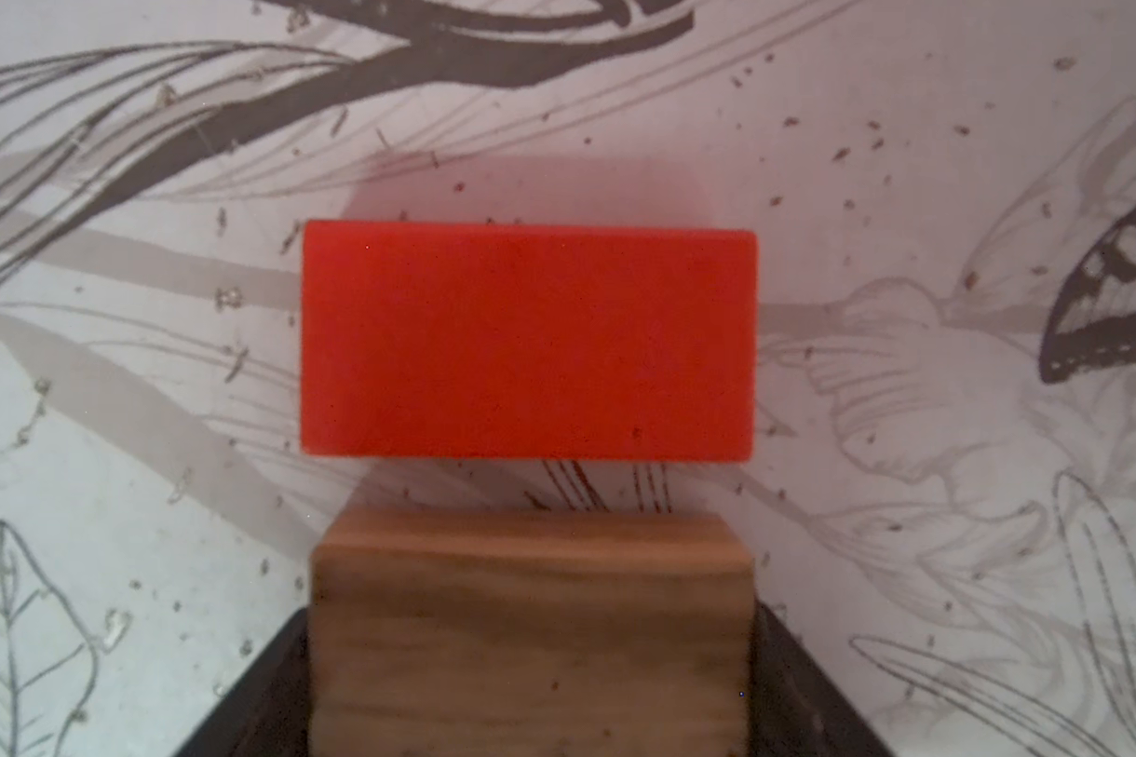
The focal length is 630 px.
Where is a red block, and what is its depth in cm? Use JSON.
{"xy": [528, 344], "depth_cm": 8.3}
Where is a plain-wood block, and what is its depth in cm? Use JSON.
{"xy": [528, 669], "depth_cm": 8.2}
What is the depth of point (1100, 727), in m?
0.104
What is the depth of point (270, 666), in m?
0.081
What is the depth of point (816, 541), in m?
0.101
